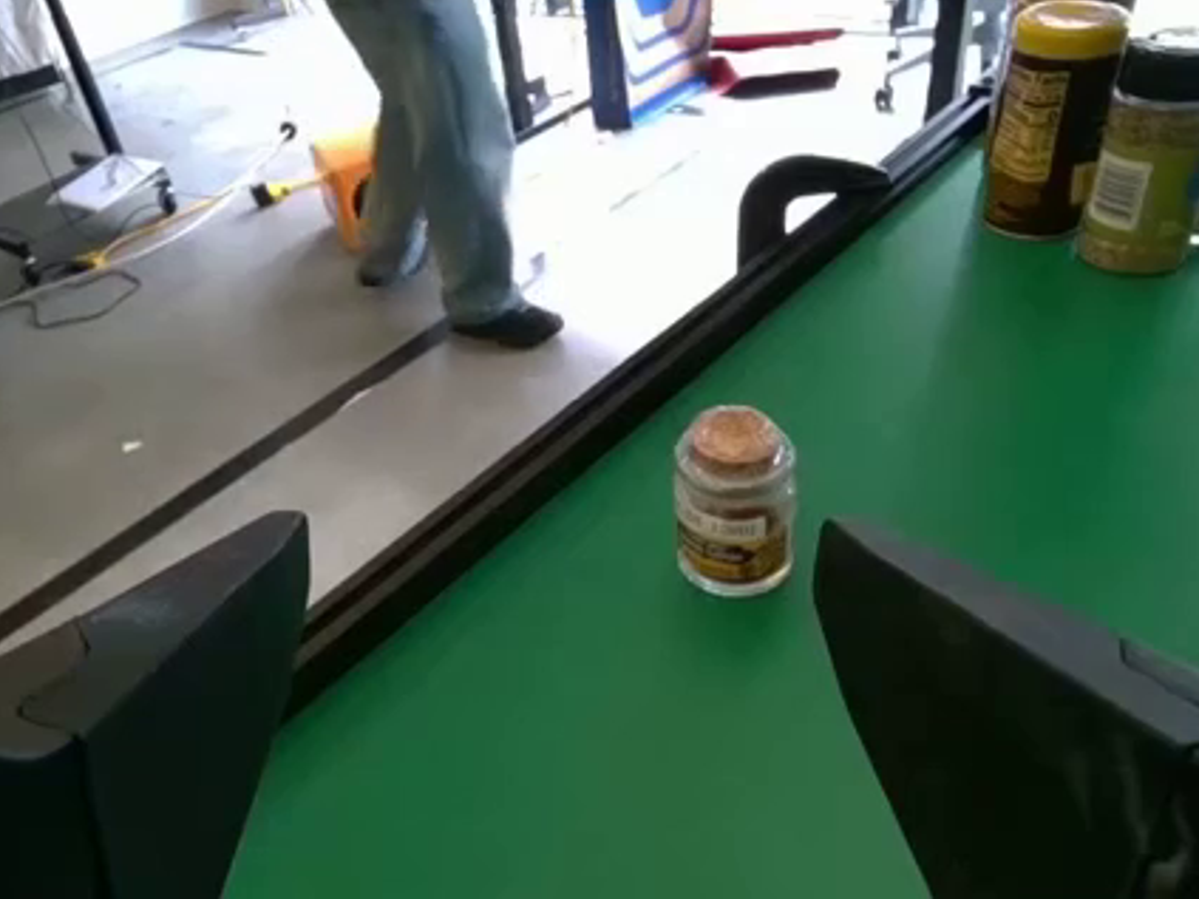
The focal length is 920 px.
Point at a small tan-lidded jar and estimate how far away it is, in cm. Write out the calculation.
Location: (735, 455)
Endpoints: (735, 406), (735, 596)
Span in the image = 596 − 406 = 190 px
Real span ≈ 6.7 cm
Depth = focal length × real span ÷ span in the image = 920 × 6.7 ÷ 190 = 32.4 cm
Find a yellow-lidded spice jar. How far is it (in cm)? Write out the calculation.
Location: (1075, 29)
Endpoints: (1021, 237), (1079, 0)
Span in the image = √((1079 − 1021)² + (237 − 0)²) = 244 px
Real span ≈ 11.5 cm
Depth = focal length × real span ÷ span in the image = 920 × 11.5 ÷ 244 = 43.4 cm
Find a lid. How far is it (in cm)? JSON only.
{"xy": [1189, 60], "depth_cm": 38.8}
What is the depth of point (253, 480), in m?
1.740
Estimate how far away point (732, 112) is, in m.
2.845
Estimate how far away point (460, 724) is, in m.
0.300
